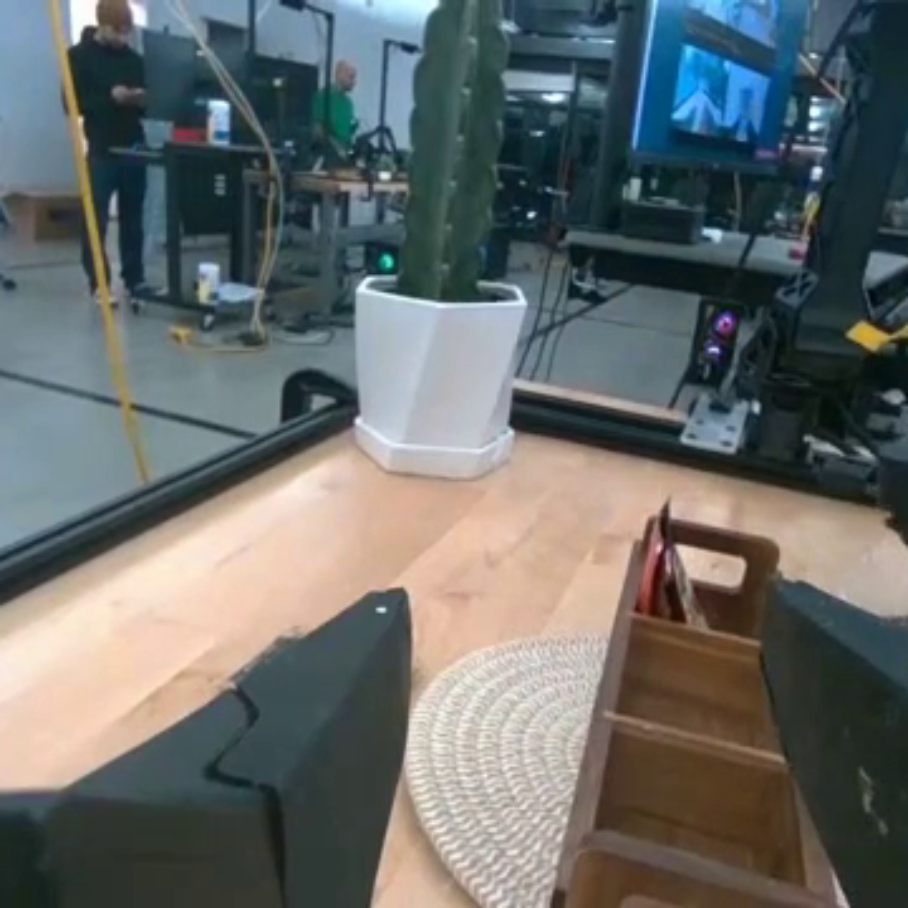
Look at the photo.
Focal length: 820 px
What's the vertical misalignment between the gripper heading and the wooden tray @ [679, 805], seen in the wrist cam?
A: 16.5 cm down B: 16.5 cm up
A
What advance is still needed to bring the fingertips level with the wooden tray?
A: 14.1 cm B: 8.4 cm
A
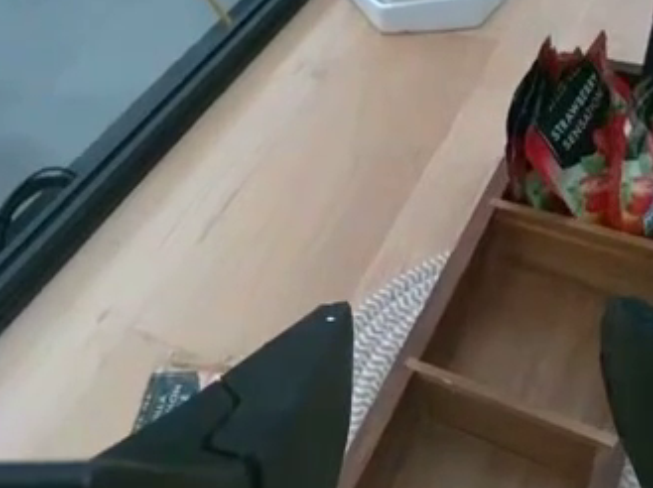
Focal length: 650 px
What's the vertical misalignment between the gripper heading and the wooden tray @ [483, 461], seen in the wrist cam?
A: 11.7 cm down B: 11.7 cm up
A
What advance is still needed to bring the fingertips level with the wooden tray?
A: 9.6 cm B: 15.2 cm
A
